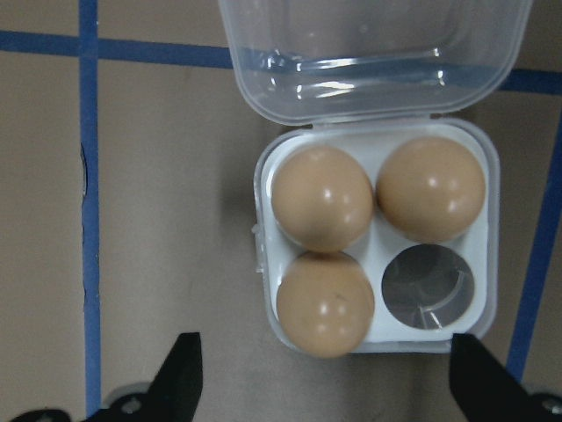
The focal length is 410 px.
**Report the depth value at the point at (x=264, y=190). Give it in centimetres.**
17.6 centimeters

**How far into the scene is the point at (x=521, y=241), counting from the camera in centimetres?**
20.4 centimeters

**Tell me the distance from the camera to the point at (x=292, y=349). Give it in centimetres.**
22.7 centimeters

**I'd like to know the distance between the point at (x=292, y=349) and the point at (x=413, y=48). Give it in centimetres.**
16.7 centimeters

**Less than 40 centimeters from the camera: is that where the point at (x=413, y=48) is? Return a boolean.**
True

